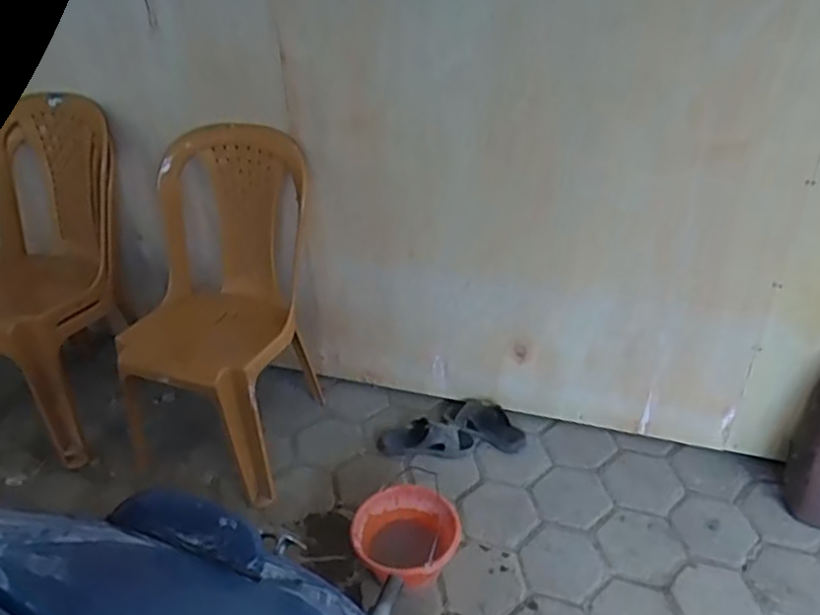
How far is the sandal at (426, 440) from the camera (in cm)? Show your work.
Opposite edges: (377, 438), (476, 440)
True size: about 28.5 cm
Size in pixels = sqrt((476 - 377)^2 + (440 - 438)^2) = 99 px
Focal length: about 670 px
Depth = focal length * true size / size in pixels = 670 * 28.5 / 99 = 192.9 cm
